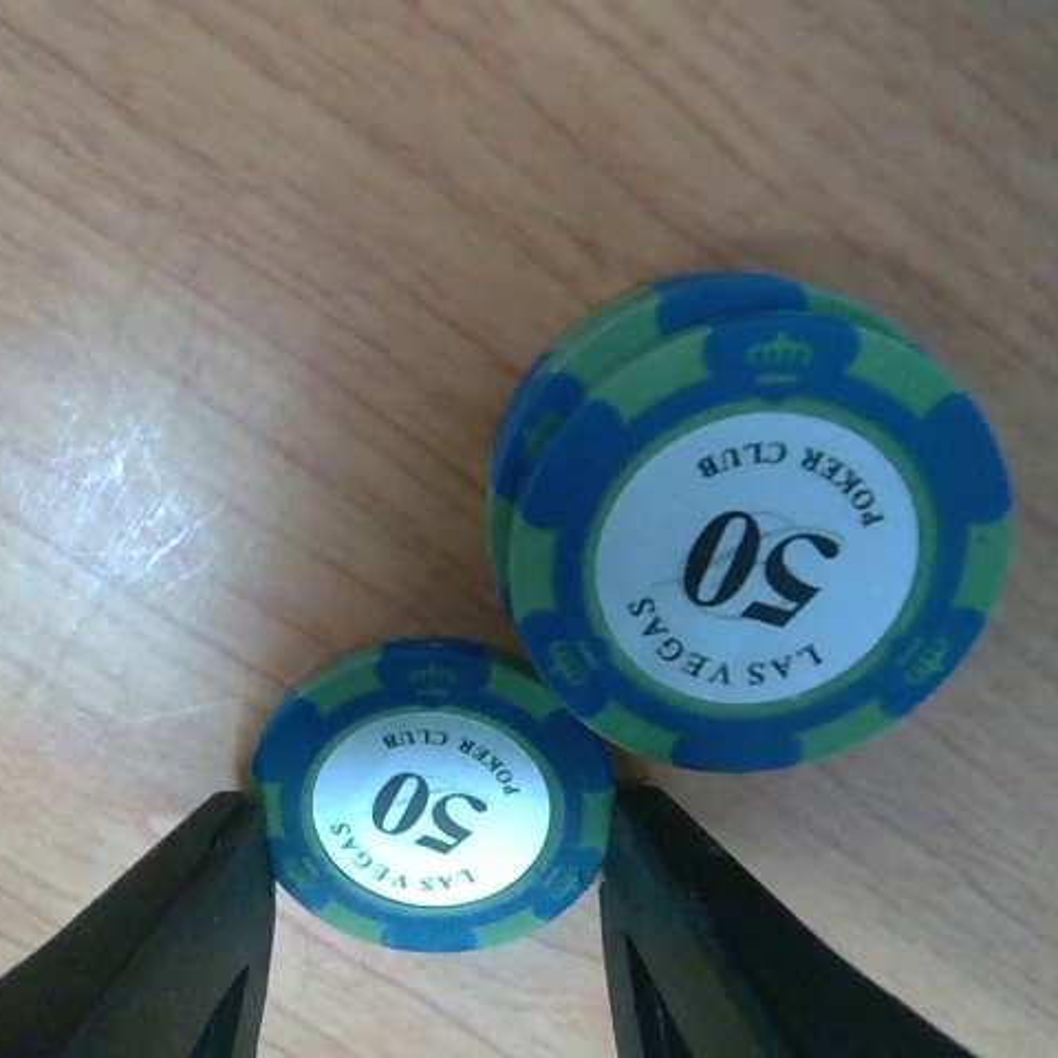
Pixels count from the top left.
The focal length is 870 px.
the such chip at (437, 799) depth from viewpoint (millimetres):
87
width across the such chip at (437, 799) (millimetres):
36
